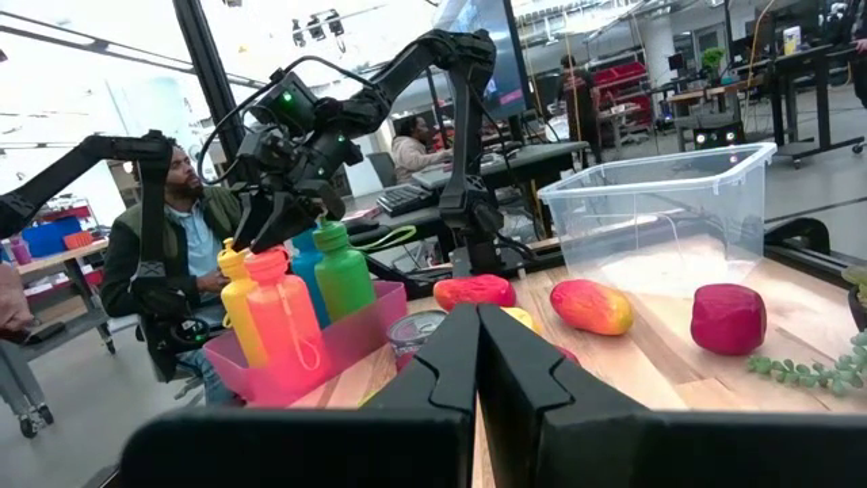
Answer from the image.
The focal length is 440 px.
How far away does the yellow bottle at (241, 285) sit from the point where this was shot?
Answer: 554 mm
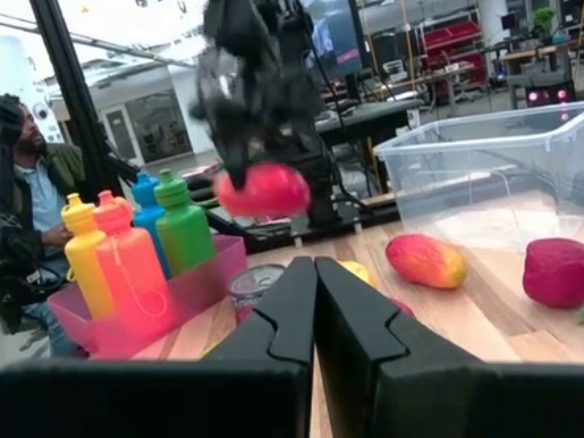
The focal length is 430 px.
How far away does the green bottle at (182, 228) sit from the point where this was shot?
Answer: 593 mm
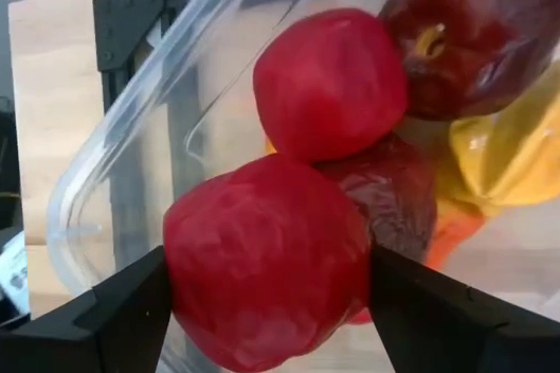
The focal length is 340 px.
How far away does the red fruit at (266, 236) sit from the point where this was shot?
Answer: 86 mm
